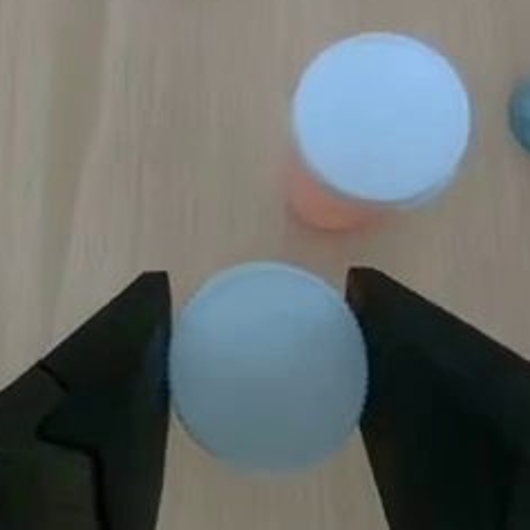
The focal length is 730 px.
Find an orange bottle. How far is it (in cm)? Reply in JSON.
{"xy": [374, 126], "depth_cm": 10.6}
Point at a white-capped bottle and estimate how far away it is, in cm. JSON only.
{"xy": [265, 363], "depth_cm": 9.0}
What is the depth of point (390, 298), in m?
0.093
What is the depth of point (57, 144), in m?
0.174
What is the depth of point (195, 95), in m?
0.174
